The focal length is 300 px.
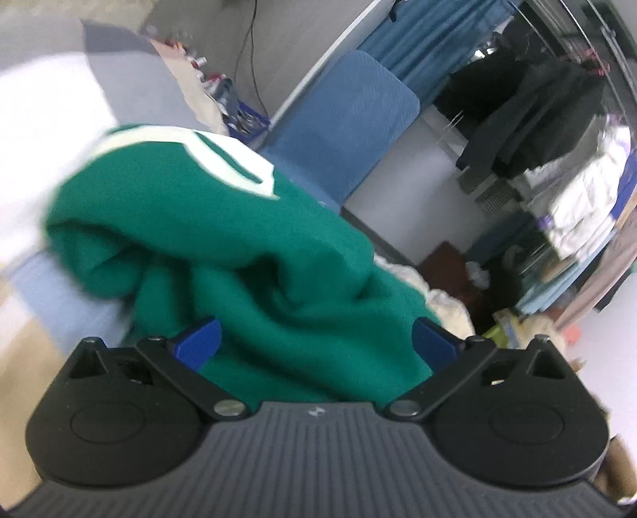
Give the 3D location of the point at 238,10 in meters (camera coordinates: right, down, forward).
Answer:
(-0.307, -0.890, 0.819)

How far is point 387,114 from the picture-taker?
109.3 centimetres

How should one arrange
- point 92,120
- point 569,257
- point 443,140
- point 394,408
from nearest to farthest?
1. point 394,408
2. point 92,120
3. point 569,257
4. point 443,140

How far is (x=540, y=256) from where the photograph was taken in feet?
4.61

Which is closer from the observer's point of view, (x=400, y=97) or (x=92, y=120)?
(x=92, y=120)

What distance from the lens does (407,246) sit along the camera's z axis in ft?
8.02

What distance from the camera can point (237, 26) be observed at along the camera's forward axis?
2.875ft

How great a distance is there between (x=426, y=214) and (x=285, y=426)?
7.879ft

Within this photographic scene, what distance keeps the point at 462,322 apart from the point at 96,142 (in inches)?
30.75

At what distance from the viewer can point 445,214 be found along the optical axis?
88.47 inches

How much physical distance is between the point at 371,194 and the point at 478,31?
1510 millimetres

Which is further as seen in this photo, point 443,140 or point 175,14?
point 443,140

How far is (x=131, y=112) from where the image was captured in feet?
0.85

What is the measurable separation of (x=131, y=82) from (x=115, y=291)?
0.25 metres

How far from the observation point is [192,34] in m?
0.72

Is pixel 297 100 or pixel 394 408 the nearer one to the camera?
pixel 394 408

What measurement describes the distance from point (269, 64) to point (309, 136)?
340mm

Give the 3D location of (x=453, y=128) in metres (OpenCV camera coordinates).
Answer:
(0.955, -0.861, 1.859)

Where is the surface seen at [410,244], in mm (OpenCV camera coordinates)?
(760, -29, 2434)

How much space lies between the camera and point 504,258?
190.2 cm

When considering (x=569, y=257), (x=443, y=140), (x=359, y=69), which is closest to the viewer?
(x=359, y=69)

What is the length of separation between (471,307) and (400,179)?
3.573ft

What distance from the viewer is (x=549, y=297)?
1359mm
